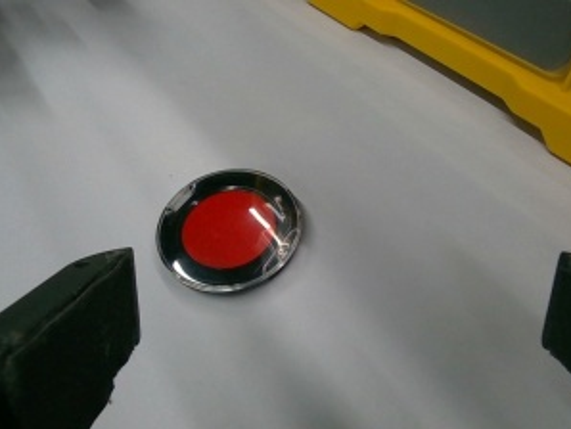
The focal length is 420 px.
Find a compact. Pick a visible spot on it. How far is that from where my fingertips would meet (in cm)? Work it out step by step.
Where the fingertips would meet: at (330, 261), depth ~ 11.2 cm
Compact: at (228, 225), depth ~ 17.7 cm
Ahead = object depth - fingertip depth = 17.7 - 11.2 = 6.5 cm
Right of the fingertips ~ -3.8 cm
Down from the fingertips ~ -1.1 cm
Straight-line distance = sqrt(ahead**2 + right**2 + down**2) = sqrt(6.5**2 + (-3.8)**2 + (-1.1)**2) = 7.6 cm
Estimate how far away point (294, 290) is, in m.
0.166
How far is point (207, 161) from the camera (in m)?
0.209
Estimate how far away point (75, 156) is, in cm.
21.8
